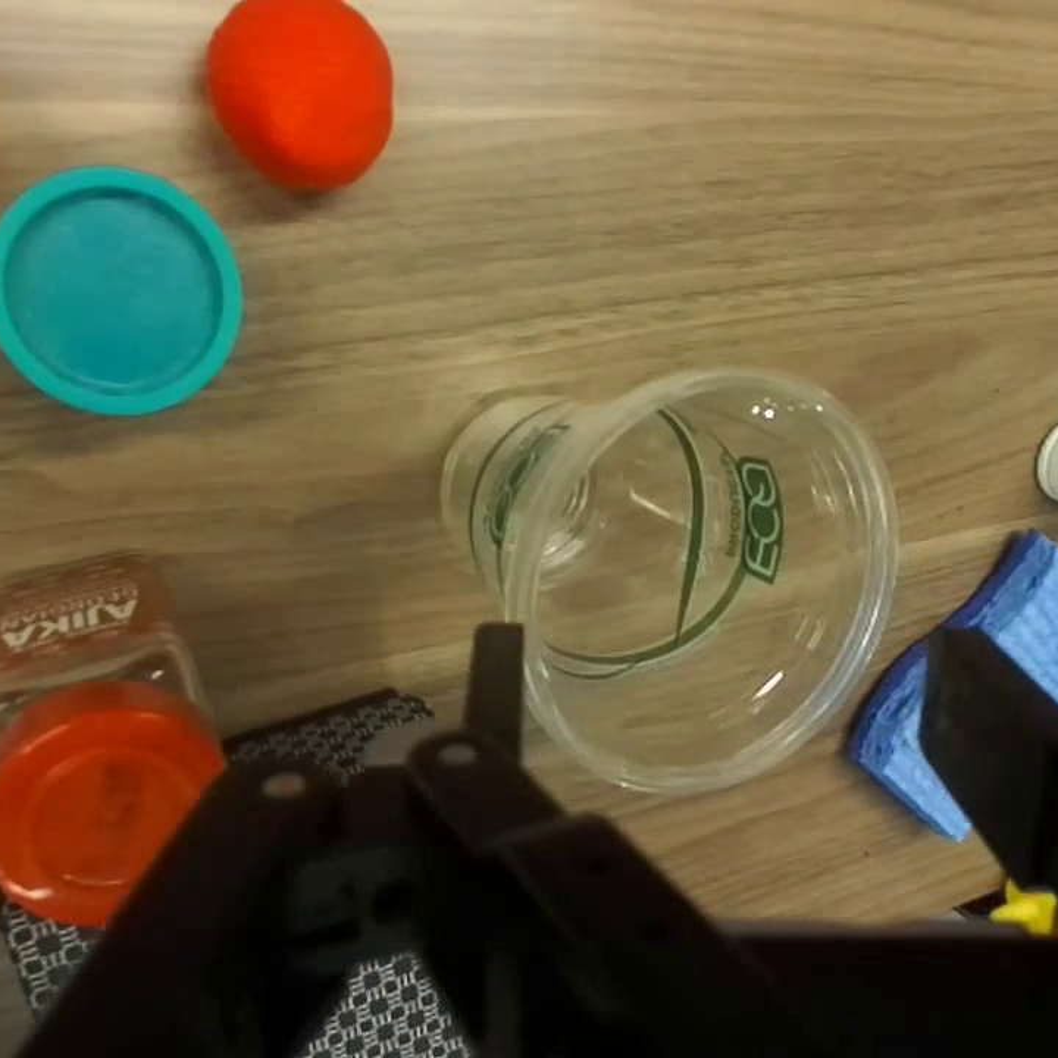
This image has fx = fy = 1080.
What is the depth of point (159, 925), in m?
0.093
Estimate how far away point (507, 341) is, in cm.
32.0
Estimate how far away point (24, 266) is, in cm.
22.1
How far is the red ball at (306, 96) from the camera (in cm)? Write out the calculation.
Actual span ~ 4.2 cm
Edges: (207, 96), (393, 96)
Apparent span = 393 - 207 = 186 px
Depth = focal length * actual span / apparent span = 1080 * 4.2 / 186 = 24.4 cm
